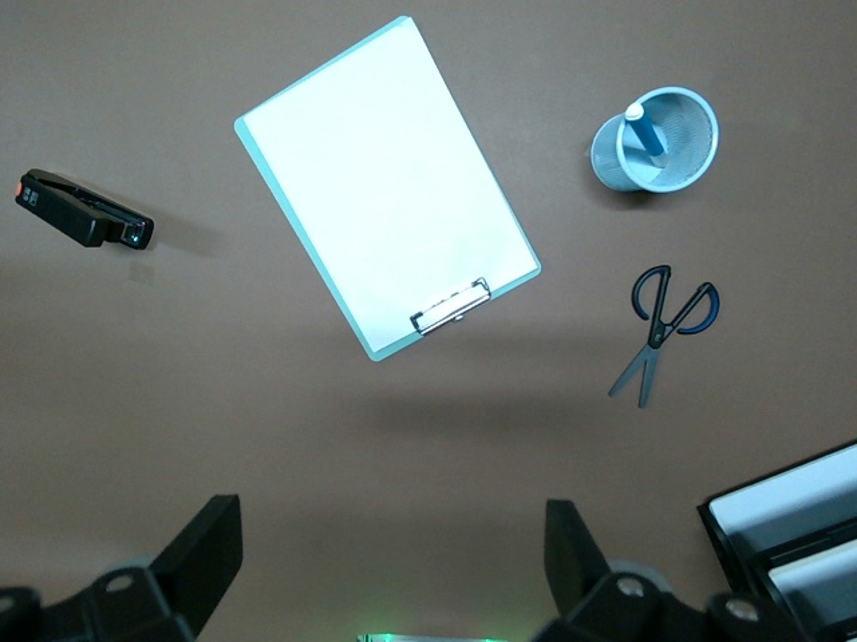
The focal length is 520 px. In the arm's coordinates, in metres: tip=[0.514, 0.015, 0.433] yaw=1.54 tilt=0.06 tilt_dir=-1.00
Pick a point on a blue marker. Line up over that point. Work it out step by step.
Blue marker: pixel (644, 135)
Where the gripper would land: (437, 319)
Offset right in the image ~ 0.195 m
Offset up in the image ~ 0.182 m
Image right, in the arm's axes = (cos(yaw), sin(yaw)) = (cos(1.54), sin(1.54)) = (0.031, 1.000)
Image up, in the arm's axes = (-sin(yaw), cos(yaw)) = (-1.000, 0.031)
Move = offset right * image right + offset up * image up = 0.195 * (0.031, 1.000) + 0.182 * (-1.000, 0.031) = (-0.176, 0.201) m
New position = tip + move = (0.514, 0.015) + (-0.176, 0.201) = (0.338, 0.216) m
Length of the move = sqrt((-0.176)**2 + 0.201**2) = 0.267 m
Lined up before moving (within 0.02 m)? 0.267 >= 0.02, so no
